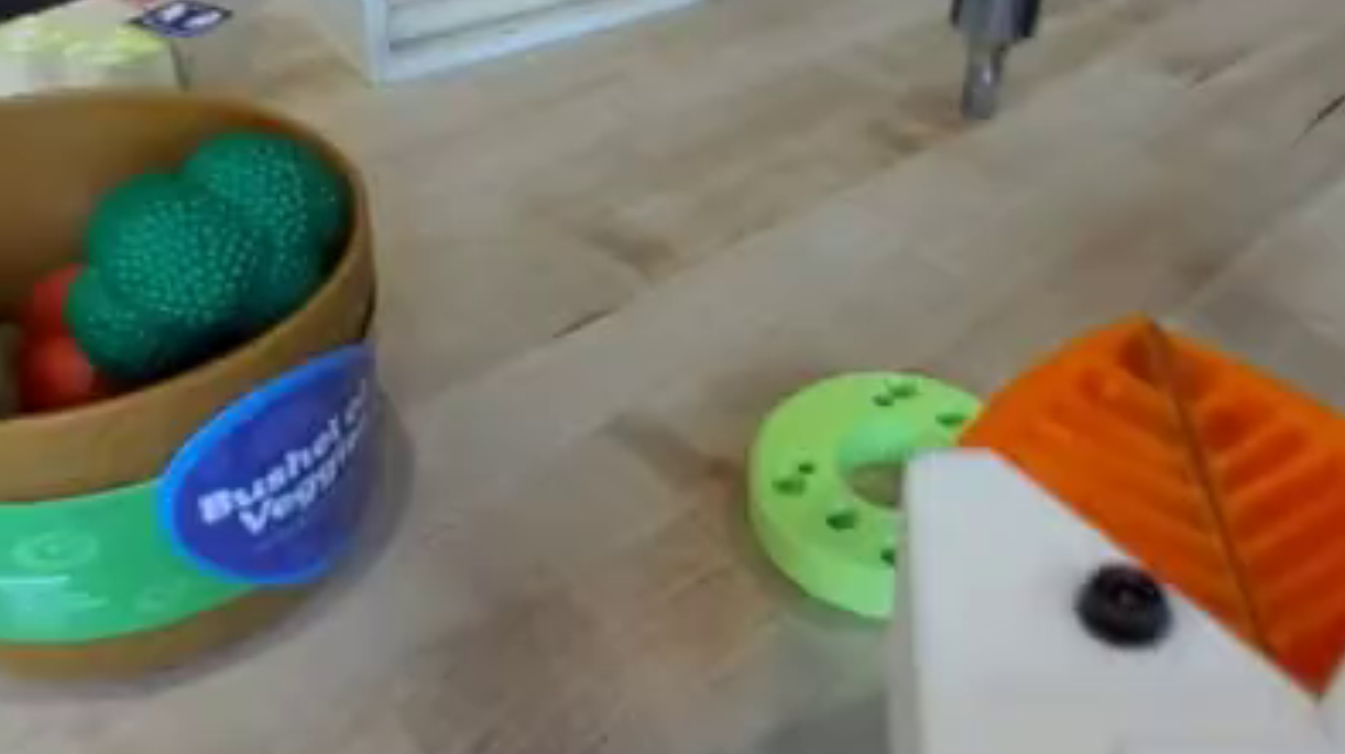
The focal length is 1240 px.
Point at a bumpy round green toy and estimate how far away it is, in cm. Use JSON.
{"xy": [213, 233], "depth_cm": 29.2}
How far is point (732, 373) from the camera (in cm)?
42.7
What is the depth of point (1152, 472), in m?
0.139
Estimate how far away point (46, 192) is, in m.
0.345
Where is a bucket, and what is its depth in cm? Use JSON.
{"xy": [69, 537], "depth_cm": 26.5}
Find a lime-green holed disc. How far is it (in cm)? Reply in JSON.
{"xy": [858, 421], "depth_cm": 38.5}
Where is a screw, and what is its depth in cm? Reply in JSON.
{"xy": [1121, 605], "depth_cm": 11.3}
